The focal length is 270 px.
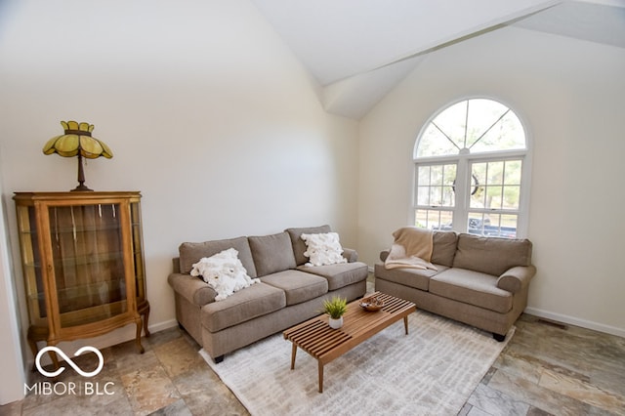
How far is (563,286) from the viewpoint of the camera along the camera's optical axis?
298cm

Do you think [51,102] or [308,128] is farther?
[308,128]

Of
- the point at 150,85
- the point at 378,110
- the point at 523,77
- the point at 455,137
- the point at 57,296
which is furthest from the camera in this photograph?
the point at 378,110

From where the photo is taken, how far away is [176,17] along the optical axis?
8.94 ft

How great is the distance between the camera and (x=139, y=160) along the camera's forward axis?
8.51ft

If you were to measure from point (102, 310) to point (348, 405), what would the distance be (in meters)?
2.11

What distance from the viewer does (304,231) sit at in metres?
3.69

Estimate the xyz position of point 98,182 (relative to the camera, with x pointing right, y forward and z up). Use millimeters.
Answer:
(-1875, 2400, 226)

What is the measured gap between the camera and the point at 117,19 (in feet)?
7.91

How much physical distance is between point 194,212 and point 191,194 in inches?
7.6

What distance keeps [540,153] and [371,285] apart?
260 cm

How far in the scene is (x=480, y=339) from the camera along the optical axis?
2596 millimetres

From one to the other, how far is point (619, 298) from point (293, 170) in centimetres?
377

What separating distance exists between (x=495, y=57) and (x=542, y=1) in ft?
4.09

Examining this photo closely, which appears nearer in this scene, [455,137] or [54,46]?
[54,46]

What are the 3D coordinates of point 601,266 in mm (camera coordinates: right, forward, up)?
(2923, 2779, -589)

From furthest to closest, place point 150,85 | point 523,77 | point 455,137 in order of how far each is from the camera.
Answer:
point 455,137
point 523,77
point 150,85

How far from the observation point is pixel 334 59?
3566 millimetres

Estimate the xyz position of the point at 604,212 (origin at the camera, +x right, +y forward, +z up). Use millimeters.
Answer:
(2903, 2732, -44)

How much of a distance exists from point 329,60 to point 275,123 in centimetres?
109

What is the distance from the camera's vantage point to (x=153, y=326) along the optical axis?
2764 millimetres

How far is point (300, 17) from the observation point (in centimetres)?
318

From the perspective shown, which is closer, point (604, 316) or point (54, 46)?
point (54, 46)
